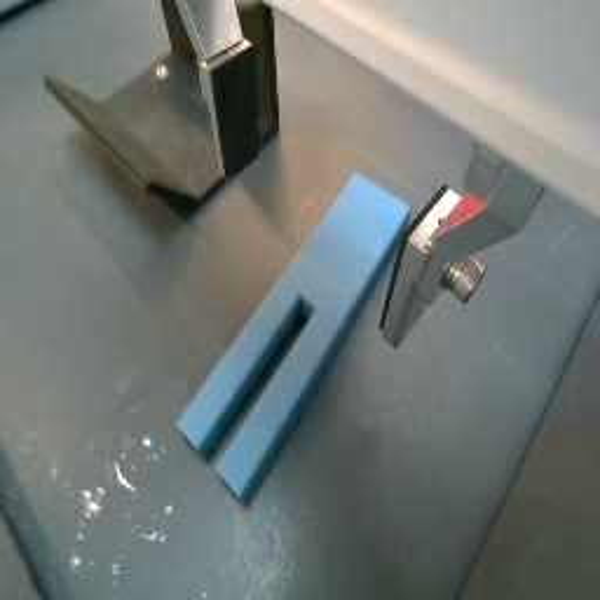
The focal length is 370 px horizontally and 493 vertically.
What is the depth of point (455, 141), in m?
0.257
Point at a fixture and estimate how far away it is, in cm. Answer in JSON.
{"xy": [146, 130], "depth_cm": 26.4}
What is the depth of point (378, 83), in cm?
28.9
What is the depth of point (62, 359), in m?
0.197
